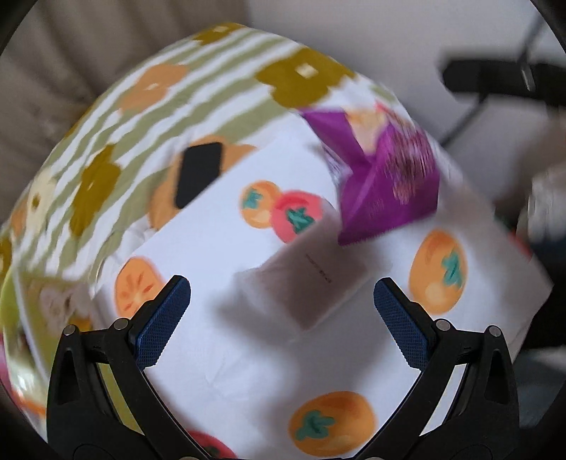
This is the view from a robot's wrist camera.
1. Which is nearer in depth, the spot at pixel (244, 139) or the spot at pixel (254, 209)?
The spot at pixel (254, 209)
2. Which is nearer in depth, the spot at pixel (229, 400) or the spot at pixel (261, 78)?
The spot at pixel (229, 400)
3. The spot at pixel (179, 351) and the flat white card at (311, 283): distance, in mm? A rough figure will do. Say it as you would aloud.
One hundred sixty-seven millimetres
4. How much distance lies between the spot at pixel (244, 139) and the spot at pixel (229, 400), point to point, in mm? A rough figure will do. Say it as you would aloud.
Five hundred sixteen millimetres
5. Tell me the distance from the camera to the flat white card at (311, 283). Use mm. A rough figure will do. Say it as you would aloud.
One hundred eighty-four millimetres
6. How far from the camera would you say the spot at pixel (363, 338) is, in mm? A rough figure will do. Say it as you would aloud.
One hundred eighty-five millimetres
7. is the spot at pixel (251, 366) closer than 100 millimetres to the camera
Yes or no?
No
